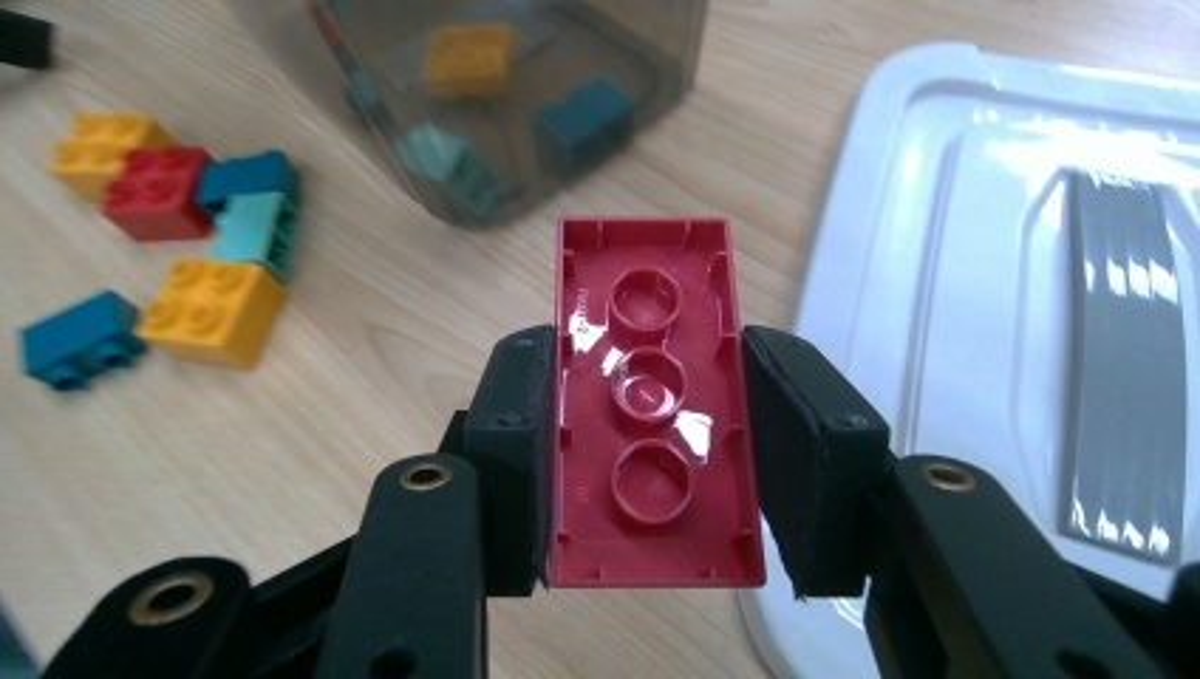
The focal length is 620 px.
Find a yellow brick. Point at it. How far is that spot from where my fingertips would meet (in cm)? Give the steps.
Where the fingertips would meet: pixel (646, 386), depth ~ 11.2 cm
Yellow brick: pixel (210, 315), depth ~ 19.3 cm
Forward = object depth - fingertip depth = 19.3 - 11.2 = 8.1 cm
Right of the fingertips ~ -13.1 cm
Down from the fingertips ~ -1.6 cm
Total distance = sqrt(forward**2 + right**2 + down**2) = sqrt(8.1**2 + (-13.1)**2 + (-1.6)**2) = 15.5 cm
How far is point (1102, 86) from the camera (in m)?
0.224
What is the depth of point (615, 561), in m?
0.087
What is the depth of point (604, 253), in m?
0.122
